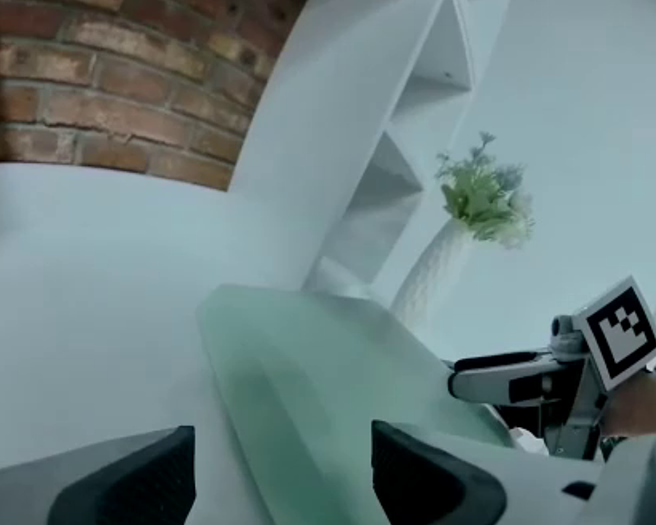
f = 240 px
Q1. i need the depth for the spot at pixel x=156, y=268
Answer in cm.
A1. ~24cm

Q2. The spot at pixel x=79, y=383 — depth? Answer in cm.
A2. ~9cm

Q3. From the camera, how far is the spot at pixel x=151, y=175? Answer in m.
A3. ~0.35m

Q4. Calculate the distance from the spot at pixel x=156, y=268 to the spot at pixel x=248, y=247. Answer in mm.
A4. ~153mm

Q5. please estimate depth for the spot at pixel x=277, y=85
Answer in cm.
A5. ~35cm

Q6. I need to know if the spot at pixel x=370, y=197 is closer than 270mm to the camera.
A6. no

